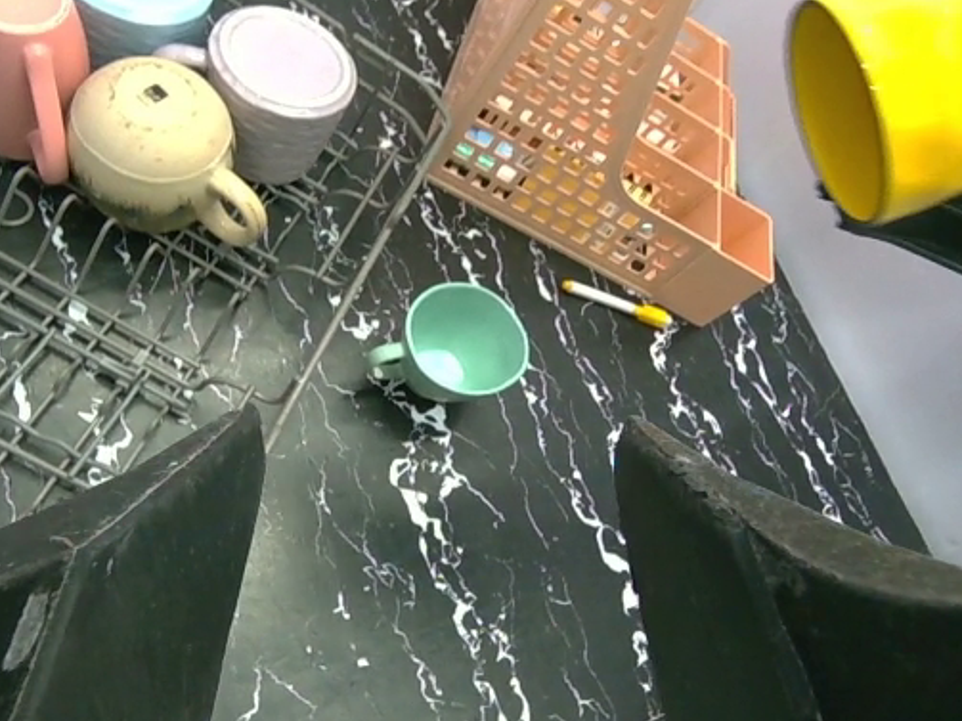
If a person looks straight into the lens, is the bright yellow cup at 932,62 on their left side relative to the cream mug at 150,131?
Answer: yes
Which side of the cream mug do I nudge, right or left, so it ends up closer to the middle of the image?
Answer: left
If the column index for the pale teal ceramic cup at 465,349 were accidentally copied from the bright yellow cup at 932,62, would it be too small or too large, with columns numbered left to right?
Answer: too large
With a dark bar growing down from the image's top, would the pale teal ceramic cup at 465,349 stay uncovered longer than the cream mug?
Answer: yes
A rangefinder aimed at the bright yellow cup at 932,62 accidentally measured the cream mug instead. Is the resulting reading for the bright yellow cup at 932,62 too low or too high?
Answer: too high
